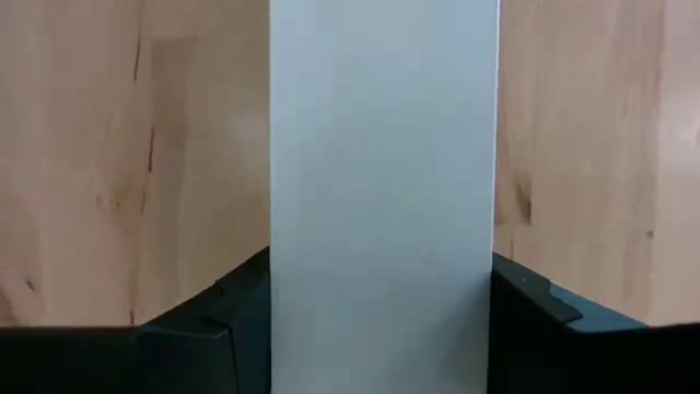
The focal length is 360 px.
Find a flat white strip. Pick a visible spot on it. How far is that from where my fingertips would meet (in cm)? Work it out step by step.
Where the fingertips would meet: at (381, 258), depth ≈ 10.9 cm
Flat white strip: at (384, 164), depth ≈ 7.9 cm
Ahead = object depth - fingertip depth = 7.9 - 10.9 = -3.0 cm
Right of the fingertips ≈ -0.2 cm
Down from the fingertips ≈ -2.6 cm
Total distance = √(ahead² + right² + down²) = √((-3.0)² + (-0.2)² + (-2.6)²) = 4.0 cm
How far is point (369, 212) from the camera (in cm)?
7.9
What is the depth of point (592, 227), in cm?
12.5
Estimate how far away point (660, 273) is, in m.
0.126
